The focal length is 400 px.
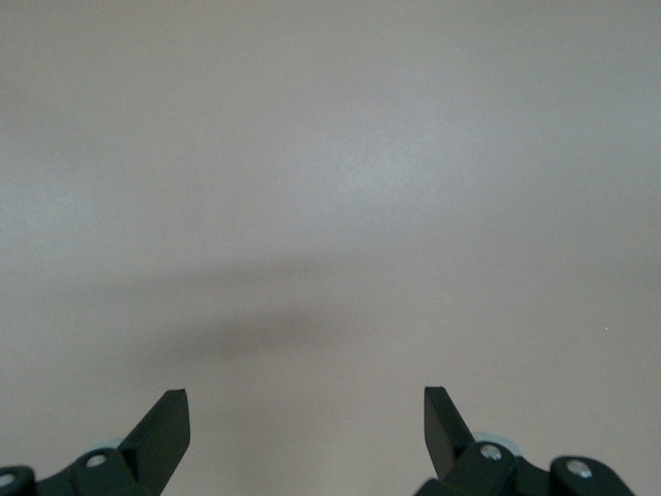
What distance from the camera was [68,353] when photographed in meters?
0.58

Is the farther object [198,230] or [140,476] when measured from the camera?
[198,230]

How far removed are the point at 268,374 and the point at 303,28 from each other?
1.609ft

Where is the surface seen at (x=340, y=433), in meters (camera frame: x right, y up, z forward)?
(0.011, -0.278, 0.601)

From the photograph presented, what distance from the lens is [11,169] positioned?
55.5 cm

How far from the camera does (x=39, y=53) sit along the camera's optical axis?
1.767 feet

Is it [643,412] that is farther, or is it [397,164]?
[643,412]

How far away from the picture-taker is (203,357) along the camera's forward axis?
1.923 ft

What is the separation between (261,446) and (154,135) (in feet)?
1.58

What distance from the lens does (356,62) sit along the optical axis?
1.784 ft

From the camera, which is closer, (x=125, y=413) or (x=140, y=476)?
(x=140, y=476)

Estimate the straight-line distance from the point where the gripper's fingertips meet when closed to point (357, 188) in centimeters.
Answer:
42.7

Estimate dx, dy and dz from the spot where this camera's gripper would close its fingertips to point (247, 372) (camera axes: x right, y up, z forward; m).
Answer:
(-0.116, -0.122, 0.426)

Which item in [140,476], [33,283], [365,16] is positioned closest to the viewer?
[140,476]

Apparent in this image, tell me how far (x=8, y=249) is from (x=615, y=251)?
2.865 ft

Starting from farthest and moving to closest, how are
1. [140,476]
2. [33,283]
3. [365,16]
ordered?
[33,283] → [365,16] → [140,476]

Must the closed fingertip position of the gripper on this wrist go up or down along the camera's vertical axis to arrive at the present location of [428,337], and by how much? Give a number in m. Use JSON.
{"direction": "down", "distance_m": 0.069}

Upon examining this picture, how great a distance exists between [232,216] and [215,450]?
354 mm

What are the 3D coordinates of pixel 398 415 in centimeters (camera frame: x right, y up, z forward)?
(9.8, -25.0, 59.9)

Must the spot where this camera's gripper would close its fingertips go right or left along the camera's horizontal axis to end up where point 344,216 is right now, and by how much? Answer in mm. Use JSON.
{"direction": "right", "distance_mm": 27}

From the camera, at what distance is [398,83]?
547 mm

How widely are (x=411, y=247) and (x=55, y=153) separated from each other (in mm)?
518

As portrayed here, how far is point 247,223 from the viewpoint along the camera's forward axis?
56.6cm

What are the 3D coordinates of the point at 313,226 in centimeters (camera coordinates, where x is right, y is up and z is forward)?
(-2.8, 3.2, 56.8)

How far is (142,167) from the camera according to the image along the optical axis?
556 millimetres

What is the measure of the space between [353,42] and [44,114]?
437mm

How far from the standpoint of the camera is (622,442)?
607 millimetres
